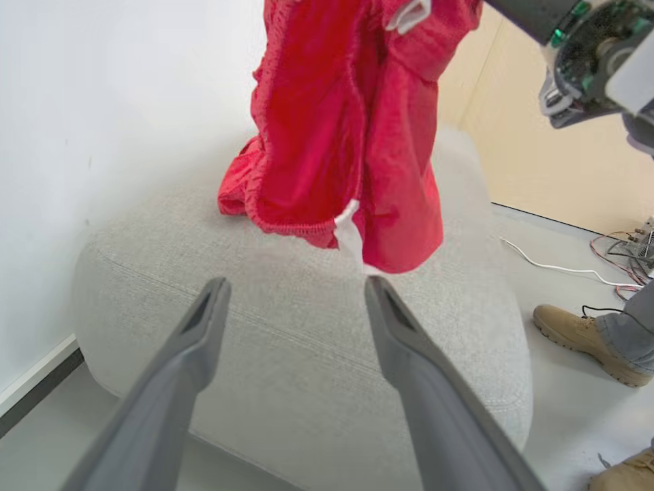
How far does the spot at <545, 290> lie from the point of view of this shot? No need to be exact. 1135 mm.
Is the spot at <128, 187> less than 250 mm from the camera? No.
Looking at this photo, is the spot at <169, 281> or the spot at <570, 253> farther from where the picture was taken? The spot at <570, 253>.
